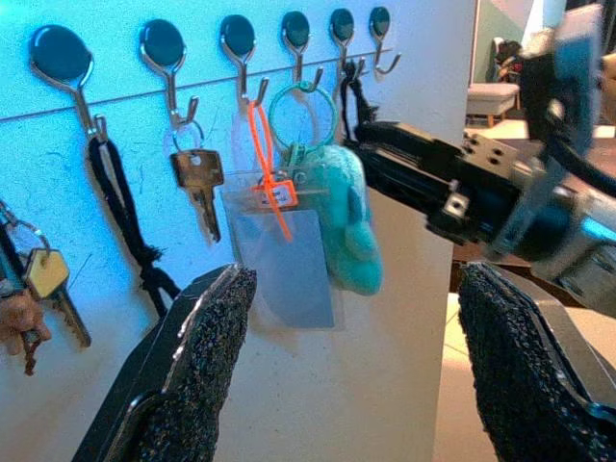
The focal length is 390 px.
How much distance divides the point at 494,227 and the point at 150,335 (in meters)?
0.212

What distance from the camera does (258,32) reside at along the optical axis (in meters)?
0.213

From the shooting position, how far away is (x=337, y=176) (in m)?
0.231

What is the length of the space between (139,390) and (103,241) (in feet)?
0.391

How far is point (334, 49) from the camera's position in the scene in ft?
0.876

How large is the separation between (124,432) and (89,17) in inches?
5.97

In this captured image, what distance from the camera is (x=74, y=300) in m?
0.163

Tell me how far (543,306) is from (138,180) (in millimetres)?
162

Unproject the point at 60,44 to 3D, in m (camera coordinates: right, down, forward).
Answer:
(-0.090, -0.067, 0.142)

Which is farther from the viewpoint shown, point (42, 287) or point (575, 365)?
point (42, 287)

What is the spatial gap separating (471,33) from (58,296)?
0.467 m

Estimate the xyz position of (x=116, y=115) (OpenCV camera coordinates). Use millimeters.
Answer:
(-80, -47, 163)

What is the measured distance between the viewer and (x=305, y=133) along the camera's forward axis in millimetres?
262

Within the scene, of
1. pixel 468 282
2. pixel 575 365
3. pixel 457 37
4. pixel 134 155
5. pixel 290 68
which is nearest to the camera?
pixel 575 365

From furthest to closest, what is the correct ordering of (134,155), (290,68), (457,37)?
(457,37), (290,68), (134,155)

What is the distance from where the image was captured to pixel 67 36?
143 millimetres

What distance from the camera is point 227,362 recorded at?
93 millimetres

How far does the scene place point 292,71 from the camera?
0.242m

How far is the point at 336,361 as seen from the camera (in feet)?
1.158

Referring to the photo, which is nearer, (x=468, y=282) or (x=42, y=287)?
(x=468, y=282)

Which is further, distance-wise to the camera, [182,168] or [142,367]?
[182,168]

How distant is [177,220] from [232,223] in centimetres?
3.8

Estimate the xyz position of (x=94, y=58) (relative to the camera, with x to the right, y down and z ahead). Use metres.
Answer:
(-0.083, -0.066, 0.152)
